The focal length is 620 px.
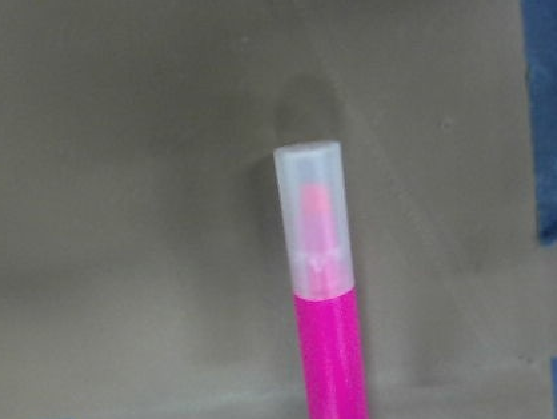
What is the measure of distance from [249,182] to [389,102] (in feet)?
0.13

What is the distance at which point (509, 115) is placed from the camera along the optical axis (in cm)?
14.7

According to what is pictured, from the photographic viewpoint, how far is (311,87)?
149 mm

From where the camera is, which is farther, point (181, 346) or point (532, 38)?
point (181, 346)

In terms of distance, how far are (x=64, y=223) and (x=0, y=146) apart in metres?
0.03

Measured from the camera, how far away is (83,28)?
0.490 ft

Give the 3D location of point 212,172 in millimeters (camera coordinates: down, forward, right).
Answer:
(-9, 155, -16)

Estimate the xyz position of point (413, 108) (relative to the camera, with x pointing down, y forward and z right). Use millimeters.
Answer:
(-24, 149, 32)

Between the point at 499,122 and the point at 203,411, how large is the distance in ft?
0.36

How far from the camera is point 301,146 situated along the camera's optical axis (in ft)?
0.49

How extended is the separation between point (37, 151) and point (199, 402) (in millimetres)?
80

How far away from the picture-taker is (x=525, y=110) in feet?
0.48

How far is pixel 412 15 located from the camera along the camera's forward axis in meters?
0.14

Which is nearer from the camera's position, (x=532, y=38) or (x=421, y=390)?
(x=532, y=38)

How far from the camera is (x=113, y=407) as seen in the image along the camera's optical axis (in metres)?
0.17

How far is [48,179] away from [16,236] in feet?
0.06

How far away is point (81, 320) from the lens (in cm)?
16.6

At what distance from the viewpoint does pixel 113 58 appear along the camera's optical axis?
0.15m

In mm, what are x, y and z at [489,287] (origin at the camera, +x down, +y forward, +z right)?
(20, 157, 54)

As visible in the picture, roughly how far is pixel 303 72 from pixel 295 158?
0.068 ft
